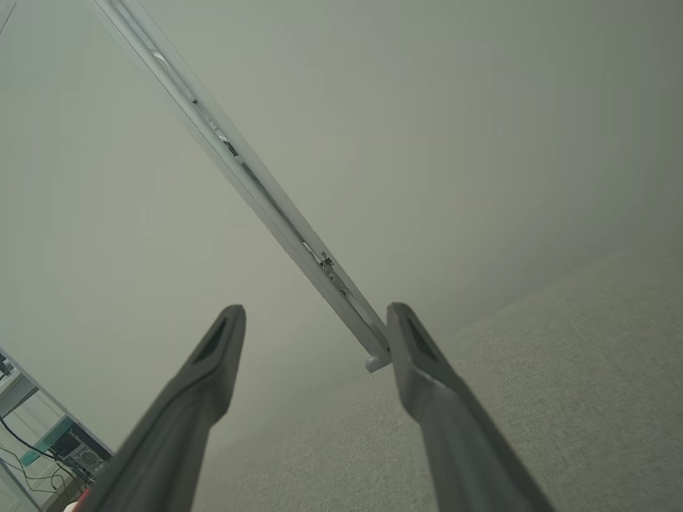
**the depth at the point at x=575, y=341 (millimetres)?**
324

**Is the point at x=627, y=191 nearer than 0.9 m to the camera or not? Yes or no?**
yes

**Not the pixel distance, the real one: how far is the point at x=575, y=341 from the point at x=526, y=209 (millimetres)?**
361

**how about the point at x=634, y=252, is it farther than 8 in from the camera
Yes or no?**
yes

